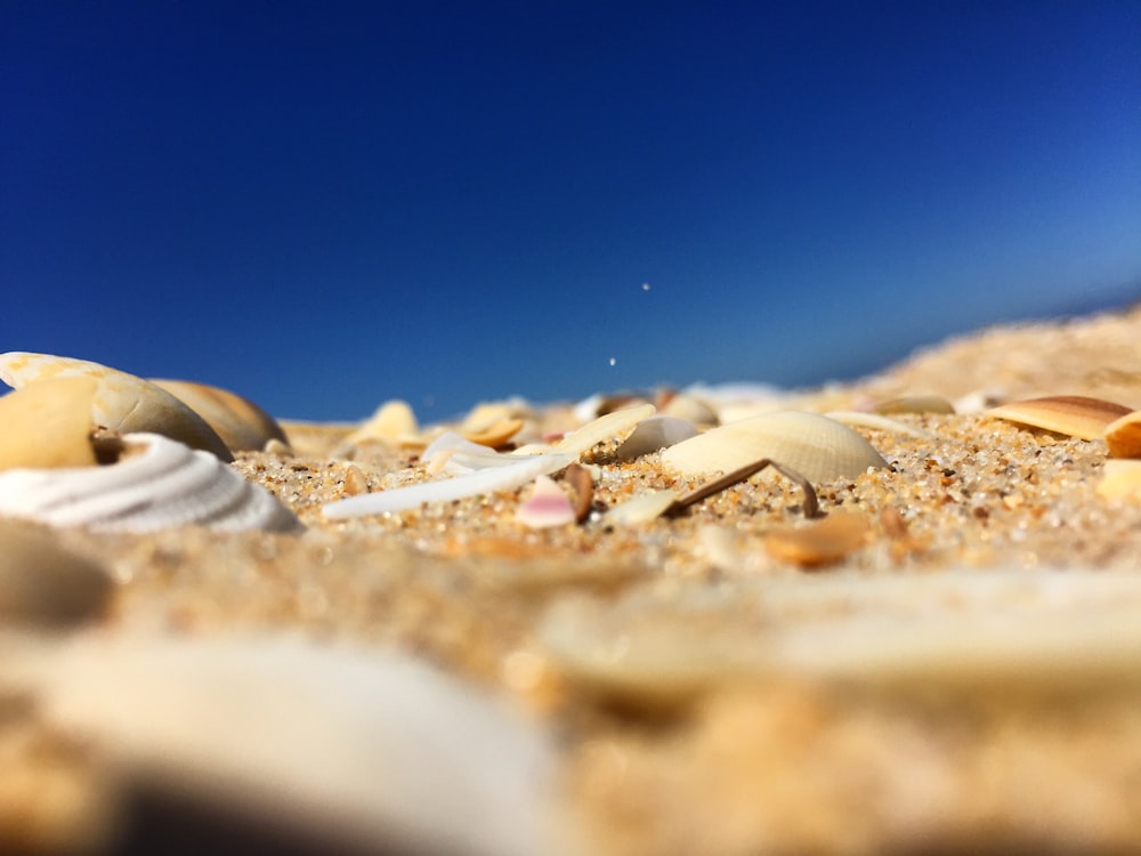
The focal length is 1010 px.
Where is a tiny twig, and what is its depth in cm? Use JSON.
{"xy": [742, 477], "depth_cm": 11.1}
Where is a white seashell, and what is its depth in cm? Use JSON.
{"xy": [450, 486], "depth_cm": 11.4}
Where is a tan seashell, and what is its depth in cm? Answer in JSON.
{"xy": [778, 444], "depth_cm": 12.7}
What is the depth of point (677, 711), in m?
0.06
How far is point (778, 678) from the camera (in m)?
0.06
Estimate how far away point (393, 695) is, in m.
0.06
